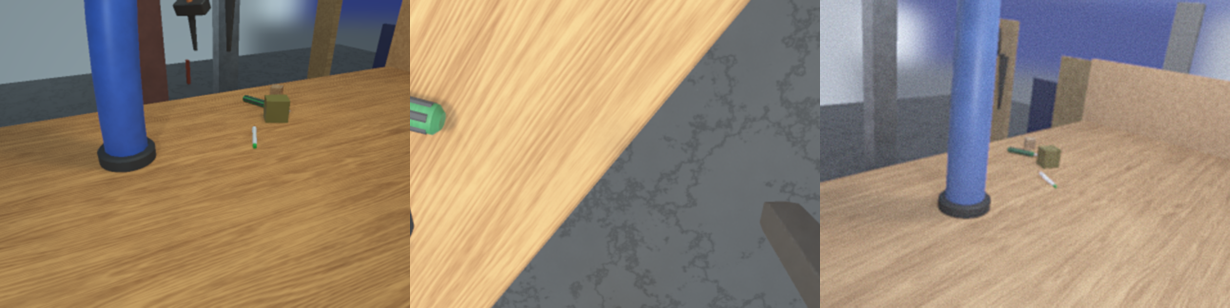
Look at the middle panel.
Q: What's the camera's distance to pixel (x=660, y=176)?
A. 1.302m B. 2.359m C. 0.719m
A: A. 1.302m
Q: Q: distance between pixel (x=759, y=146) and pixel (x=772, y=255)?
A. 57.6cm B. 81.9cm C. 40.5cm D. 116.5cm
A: C. 40.5cm
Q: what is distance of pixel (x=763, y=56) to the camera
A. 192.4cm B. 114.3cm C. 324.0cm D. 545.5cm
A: B. 114.3cm
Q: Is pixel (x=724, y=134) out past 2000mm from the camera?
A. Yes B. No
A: B. No
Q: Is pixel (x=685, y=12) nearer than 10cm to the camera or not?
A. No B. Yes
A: A. No
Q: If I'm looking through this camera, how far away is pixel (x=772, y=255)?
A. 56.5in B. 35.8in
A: A. 56.5in
